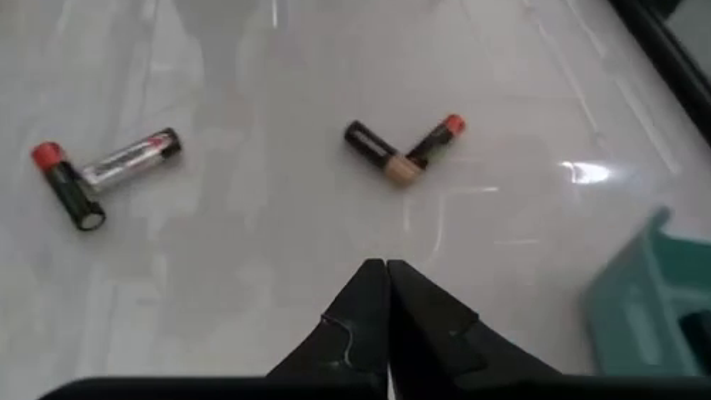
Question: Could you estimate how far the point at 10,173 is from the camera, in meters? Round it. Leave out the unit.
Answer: 0.22

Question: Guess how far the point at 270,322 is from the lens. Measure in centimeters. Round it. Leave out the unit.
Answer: 21

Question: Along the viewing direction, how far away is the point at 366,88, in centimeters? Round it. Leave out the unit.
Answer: 31

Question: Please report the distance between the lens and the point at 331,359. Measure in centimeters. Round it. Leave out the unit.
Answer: 6

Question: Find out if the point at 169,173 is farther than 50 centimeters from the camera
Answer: No.

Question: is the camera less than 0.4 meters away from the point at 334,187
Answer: Yes.

